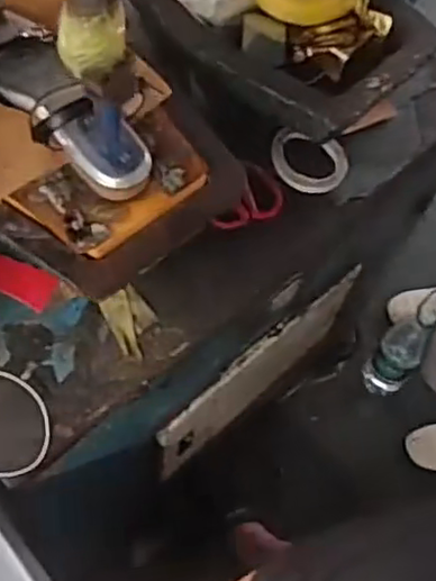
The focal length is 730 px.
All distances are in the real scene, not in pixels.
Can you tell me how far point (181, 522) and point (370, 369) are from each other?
21.27 inches

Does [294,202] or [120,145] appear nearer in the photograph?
[120,145]

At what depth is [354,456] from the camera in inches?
64.49

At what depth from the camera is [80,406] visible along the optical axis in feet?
2.59

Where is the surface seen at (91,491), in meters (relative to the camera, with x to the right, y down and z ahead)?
(-0.251, 0.400, 1.429)

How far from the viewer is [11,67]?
2.333 ft

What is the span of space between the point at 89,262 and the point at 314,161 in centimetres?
40.9

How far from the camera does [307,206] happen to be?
0.94 metres

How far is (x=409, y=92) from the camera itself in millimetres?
1047

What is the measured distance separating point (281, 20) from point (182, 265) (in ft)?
1.07

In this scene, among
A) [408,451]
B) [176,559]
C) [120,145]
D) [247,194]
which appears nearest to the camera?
[120,145]

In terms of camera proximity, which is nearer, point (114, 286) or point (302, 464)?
point (114, 286)

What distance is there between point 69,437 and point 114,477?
0.72m

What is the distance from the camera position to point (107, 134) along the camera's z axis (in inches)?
26.23

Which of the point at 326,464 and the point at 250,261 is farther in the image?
the point at 326,464

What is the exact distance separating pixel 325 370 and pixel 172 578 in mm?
550

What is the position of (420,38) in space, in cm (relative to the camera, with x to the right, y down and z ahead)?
(24.7, -30.6, 90.7)

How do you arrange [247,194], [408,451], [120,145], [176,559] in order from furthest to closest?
[408,451]
[176,559]
[247,194]
[120,145]

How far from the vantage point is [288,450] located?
5.340 ft

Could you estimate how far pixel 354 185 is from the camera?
98.4cm

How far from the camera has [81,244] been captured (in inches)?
26.78

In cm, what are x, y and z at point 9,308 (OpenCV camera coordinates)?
(-24.5, 2.2, 84.8)

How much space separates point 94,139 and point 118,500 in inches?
37.70
